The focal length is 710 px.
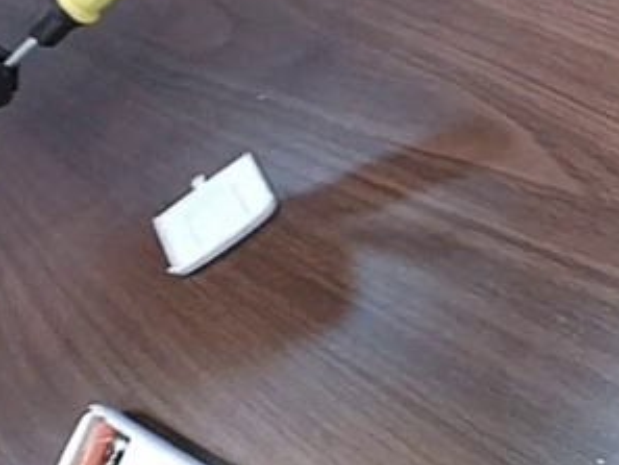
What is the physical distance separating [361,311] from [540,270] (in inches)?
2.46

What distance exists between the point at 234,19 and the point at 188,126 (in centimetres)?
6.0

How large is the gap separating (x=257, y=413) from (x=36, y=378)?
112 millimetres

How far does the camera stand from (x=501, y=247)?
0.230 meters

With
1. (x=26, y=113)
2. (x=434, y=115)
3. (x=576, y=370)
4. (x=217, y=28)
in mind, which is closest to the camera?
(x=576, y=370)

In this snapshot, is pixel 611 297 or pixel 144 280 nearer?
pixel 611 297

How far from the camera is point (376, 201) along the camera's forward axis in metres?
0.257

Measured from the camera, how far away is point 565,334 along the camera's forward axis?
210 mm

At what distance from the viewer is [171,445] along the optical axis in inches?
9.50

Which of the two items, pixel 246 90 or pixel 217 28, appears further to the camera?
pixel 217 28

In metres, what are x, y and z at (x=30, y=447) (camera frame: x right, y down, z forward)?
(-0.119, 0.092, 0.277)

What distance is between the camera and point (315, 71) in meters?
0.294

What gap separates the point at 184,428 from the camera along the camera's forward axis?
25.2 centimetres

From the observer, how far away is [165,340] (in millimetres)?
270

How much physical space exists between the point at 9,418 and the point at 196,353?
0.102m

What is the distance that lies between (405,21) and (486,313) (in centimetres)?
13.2

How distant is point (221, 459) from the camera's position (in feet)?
0.790

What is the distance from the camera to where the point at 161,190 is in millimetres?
302

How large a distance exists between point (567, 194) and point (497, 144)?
33 millimetres

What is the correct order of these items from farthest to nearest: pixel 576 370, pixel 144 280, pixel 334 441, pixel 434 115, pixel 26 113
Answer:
pixel 26 113, pixel 144 280, pixel 434 115, pixel 334 441, pixel 576 370

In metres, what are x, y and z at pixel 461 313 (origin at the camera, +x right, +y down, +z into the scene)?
(0.050, 0.027, 0.227)

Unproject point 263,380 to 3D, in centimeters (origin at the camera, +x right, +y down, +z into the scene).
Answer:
(-1.6, 5.2, 24.7)

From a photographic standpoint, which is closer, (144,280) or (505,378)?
(505,378)
